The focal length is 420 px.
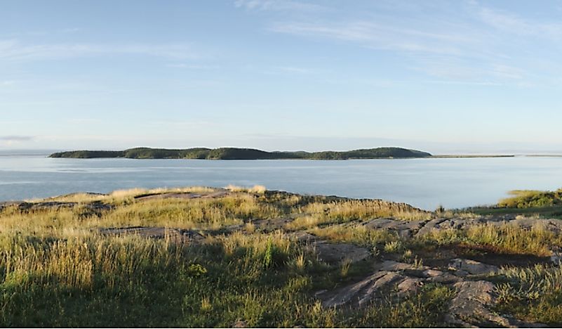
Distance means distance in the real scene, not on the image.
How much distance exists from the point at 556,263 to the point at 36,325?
9615mm

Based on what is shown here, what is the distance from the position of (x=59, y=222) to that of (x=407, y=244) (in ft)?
51.3

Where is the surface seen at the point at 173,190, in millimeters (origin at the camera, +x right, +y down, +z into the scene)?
(-7499, 1838, 29422)

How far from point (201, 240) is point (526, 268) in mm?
7071

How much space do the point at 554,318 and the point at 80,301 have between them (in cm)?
670

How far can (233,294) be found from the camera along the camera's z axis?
692 centimetres

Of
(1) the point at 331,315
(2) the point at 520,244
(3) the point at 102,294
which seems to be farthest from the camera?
(2) the point at 520,244

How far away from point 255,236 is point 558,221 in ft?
31.0

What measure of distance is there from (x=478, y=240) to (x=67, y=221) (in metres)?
16.8

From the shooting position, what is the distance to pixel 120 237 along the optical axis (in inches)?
390

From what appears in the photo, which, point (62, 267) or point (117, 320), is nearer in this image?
point (117, 320)

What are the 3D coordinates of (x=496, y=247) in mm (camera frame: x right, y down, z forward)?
(5238, 2005, 10242)

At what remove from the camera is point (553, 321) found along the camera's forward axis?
17.7ft

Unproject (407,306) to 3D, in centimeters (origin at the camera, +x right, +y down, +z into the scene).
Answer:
(181, 203, 600)

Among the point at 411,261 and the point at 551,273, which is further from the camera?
the point at 411,261

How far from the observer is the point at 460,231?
11.8m

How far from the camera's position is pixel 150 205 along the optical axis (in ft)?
75.6

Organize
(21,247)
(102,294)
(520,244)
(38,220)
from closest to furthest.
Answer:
(102,294) < (21,247) < (520,244) < (38,220)

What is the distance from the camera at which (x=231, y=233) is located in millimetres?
13016

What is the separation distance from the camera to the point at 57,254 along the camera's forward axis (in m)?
8.09

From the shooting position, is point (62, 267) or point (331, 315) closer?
point (331, 315)

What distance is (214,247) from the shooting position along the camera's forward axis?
32.1 ft

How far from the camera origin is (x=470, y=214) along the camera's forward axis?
16.0 m
